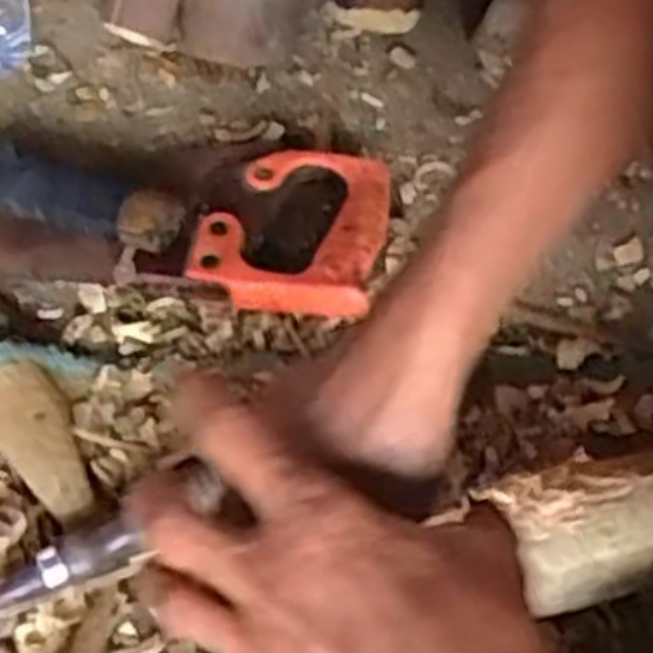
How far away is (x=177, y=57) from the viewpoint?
77.5cm

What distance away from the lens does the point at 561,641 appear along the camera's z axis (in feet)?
1.88

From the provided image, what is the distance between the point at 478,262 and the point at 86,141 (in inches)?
14.80

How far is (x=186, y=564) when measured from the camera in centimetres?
40.4

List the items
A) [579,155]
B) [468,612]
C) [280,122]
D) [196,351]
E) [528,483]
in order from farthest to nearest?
[280,122] > [196,351] > [528,483] > [579,155] > [468,612]

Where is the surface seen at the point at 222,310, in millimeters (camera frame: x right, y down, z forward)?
(-60, -10, 658)

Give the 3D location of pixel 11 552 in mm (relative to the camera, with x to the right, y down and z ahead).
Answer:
(-154, 109, 563)

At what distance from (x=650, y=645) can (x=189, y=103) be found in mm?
425

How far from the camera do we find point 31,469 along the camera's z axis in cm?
57.6

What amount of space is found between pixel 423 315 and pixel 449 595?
10.4 cm

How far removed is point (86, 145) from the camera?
71.3 cm

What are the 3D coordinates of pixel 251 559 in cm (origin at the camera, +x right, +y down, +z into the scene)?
(-2.5, 7.7, 38.8)

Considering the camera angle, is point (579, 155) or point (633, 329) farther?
point (633, 329)

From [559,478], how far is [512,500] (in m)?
0.03

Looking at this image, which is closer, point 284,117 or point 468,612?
point 468,612

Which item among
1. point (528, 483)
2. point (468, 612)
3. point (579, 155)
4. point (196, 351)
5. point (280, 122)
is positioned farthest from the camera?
point (280, 122)

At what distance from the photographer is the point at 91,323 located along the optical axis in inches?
25.54

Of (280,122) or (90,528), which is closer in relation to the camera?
(90,528)

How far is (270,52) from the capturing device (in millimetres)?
745

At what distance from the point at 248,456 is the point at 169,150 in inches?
14.49

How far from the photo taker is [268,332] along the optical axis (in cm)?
65.8

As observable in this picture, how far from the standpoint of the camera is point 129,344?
0.65 m

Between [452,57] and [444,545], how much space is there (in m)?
0.50
